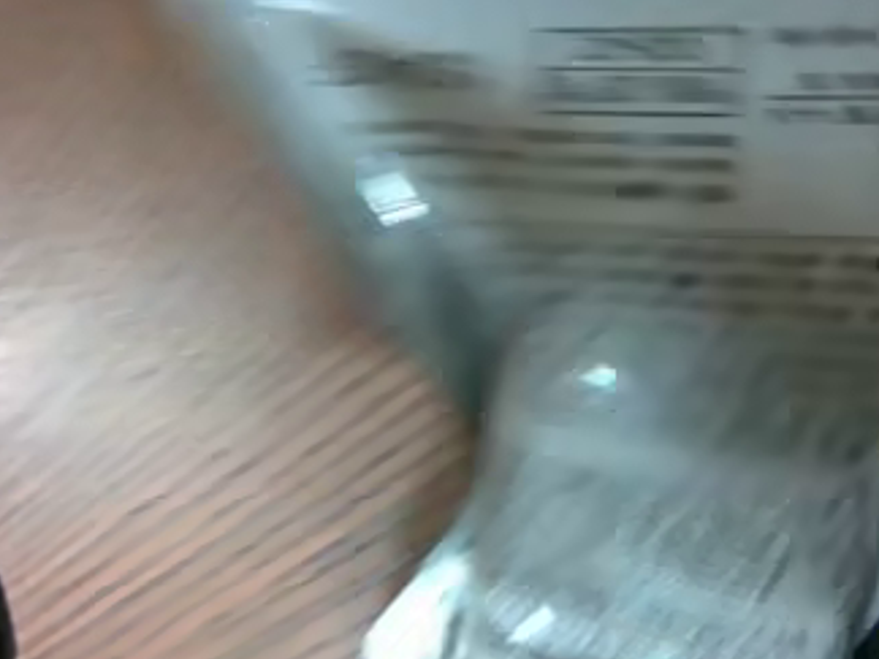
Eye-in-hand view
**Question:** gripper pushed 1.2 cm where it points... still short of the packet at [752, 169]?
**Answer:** Yes

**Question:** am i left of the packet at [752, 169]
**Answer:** Yes

